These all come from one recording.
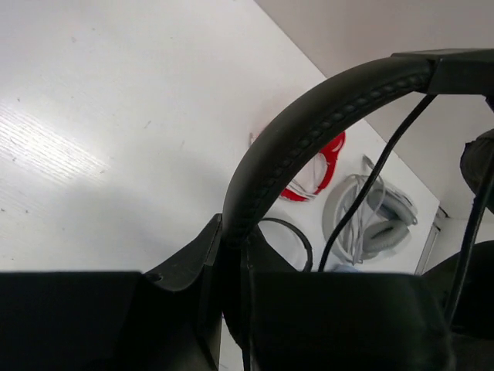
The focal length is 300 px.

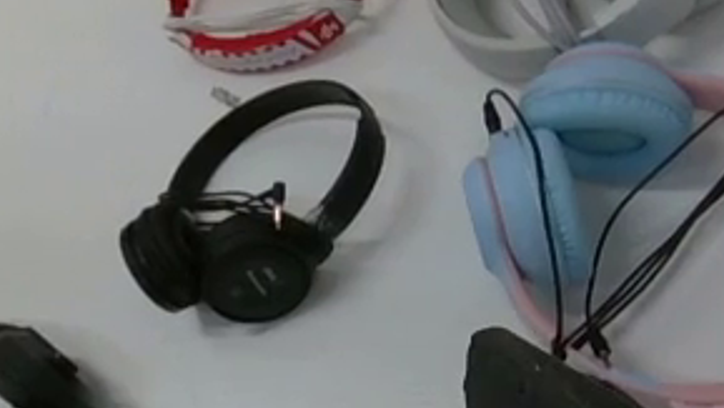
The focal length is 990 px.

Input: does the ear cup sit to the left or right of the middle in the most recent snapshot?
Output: Right
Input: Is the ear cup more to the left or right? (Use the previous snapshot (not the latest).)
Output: Right
